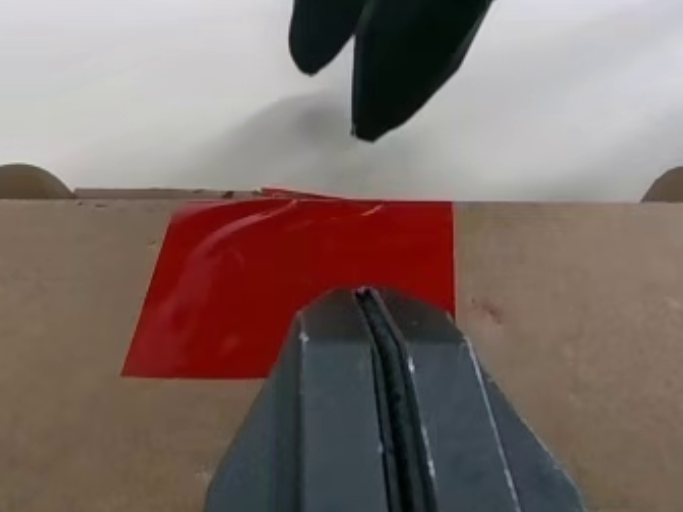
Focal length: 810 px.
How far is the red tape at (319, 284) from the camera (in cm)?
11.7
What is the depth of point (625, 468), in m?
0.095
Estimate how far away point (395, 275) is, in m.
0.115
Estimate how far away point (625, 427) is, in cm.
9.9
